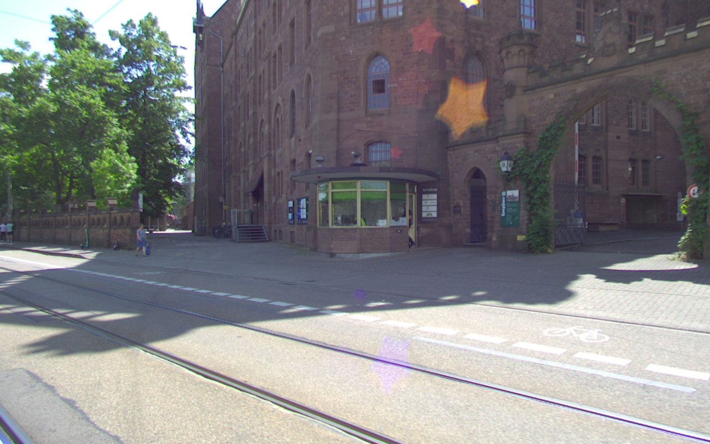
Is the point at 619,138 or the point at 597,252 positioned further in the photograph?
the point at 619,138

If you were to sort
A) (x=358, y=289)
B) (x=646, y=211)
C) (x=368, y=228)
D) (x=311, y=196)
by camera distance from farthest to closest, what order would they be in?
1. (x=646, y=211)
2. (x=311, y=196)
3. (x=368, y=228)
4. (x=358, y=289)

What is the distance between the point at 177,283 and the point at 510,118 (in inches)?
476

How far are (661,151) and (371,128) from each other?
16811mm

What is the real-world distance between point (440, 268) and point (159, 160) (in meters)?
39.4

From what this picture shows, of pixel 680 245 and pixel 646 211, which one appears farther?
pixel 646 211

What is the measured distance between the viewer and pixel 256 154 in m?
36.3

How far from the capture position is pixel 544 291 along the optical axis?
31.1 feet

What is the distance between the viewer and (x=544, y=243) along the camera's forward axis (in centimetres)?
1543

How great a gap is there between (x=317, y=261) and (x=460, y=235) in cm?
580

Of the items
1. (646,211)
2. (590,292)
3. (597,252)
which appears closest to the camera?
(590,292)

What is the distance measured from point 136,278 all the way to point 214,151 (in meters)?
43.0

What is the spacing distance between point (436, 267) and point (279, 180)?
18107 millimetres

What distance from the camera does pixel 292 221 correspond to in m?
25.7

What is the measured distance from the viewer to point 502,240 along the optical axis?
53.8 ft

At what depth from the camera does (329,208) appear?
67.4ft

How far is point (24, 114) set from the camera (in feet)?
108

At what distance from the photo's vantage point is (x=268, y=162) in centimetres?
3170

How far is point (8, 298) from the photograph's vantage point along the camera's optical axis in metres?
10.5

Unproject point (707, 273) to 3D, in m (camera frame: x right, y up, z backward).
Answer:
(7.75, -1.11, -9.93)

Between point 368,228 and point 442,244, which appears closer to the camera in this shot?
point 368,228

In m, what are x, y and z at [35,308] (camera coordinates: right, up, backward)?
(-5.99, -1.57, -9.01)

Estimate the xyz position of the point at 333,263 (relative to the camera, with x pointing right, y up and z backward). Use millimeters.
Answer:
(-721, -1400, -16176)
